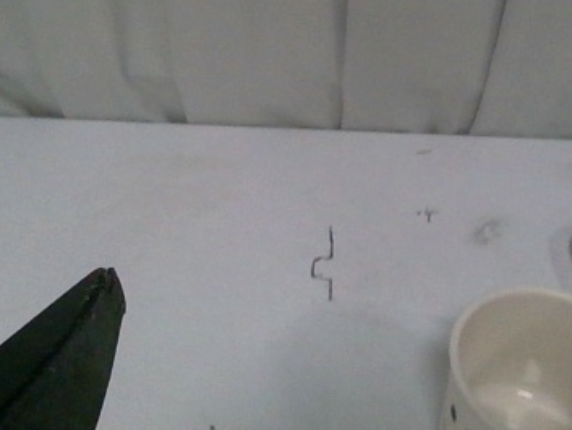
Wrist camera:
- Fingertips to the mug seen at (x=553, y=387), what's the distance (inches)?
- about 12.8 in
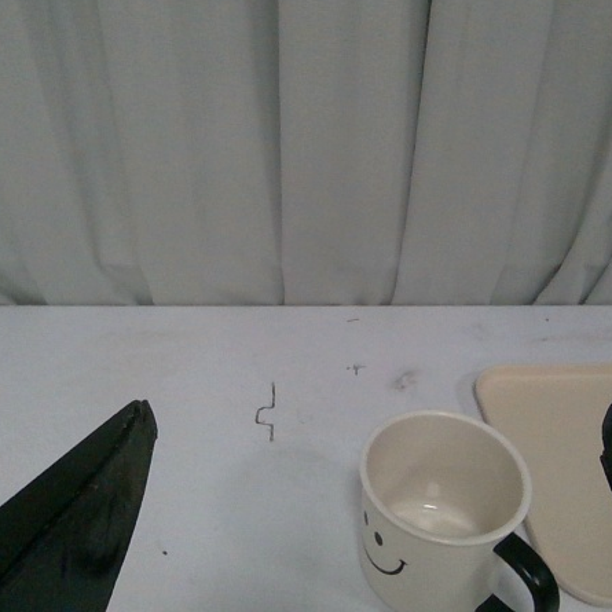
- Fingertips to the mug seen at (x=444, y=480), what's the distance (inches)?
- about 12.1 in
